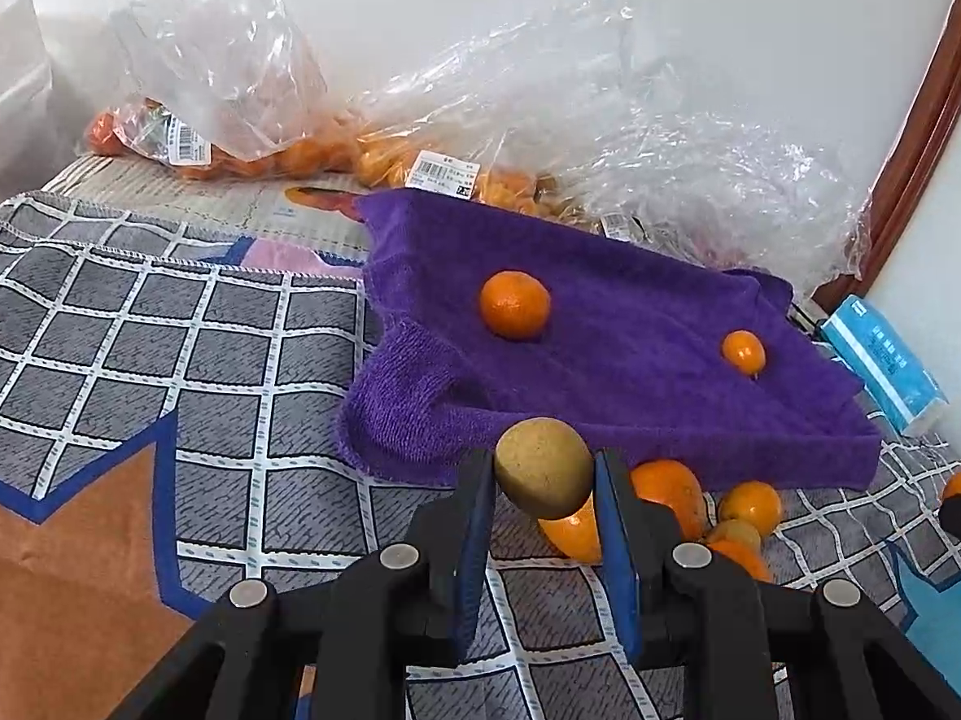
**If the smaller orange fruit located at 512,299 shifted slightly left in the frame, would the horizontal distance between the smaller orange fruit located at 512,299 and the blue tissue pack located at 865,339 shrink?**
no

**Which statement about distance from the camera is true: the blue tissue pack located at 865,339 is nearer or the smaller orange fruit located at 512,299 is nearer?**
the smaller orange fruit is nearer

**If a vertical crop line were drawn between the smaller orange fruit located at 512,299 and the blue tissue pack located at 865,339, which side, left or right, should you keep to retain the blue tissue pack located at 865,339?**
right

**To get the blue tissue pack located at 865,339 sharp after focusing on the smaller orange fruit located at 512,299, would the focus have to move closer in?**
no

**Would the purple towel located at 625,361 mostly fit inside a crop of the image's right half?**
yes

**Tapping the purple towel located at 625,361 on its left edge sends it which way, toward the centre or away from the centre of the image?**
away from the centre

